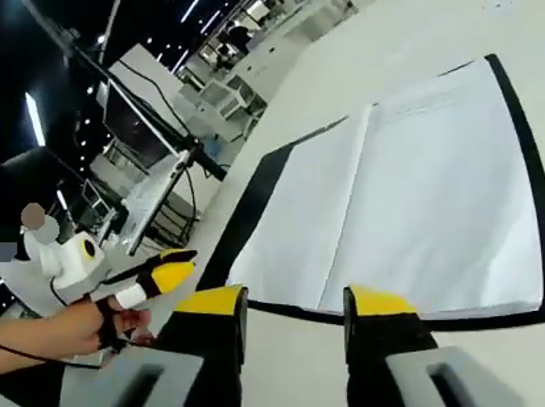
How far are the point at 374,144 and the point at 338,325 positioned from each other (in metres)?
0.22

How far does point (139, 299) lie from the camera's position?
273 millimetres

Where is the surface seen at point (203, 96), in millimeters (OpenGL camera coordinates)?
(-901, 1352, -3324)

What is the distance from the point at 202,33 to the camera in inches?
196.50

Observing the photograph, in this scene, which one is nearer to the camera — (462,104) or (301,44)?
(462,104)

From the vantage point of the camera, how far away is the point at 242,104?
123.12 inches

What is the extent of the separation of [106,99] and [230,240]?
0.48 m

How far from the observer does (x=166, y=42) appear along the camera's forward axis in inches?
190.34

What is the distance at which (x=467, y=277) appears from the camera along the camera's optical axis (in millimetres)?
149

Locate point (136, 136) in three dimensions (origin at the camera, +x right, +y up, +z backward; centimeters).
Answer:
(-35.0, 16.2, -63.7)

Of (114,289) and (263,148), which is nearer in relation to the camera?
(114,289)

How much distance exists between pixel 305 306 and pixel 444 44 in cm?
43.4

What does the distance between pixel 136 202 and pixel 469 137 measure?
2.621ft

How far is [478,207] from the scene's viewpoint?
0.17 m

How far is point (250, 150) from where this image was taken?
0.71 m

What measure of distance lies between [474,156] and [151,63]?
16.940 feet

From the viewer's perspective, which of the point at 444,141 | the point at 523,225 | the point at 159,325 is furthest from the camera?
the point at 159,325

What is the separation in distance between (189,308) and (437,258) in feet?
0.57

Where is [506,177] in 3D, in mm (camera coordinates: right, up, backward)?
(181, 14, -160)

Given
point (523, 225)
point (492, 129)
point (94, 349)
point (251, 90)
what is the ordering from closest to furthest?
1. point (523, 225)
2. point (492, 129)
3. point (94, 349)
4. point (251, 90)

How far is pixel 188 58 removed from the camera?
511.5 centimetres

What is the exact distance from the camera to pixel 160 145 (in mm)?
585

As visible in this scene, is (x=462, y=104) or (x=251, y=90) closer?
(x=462, y=104)
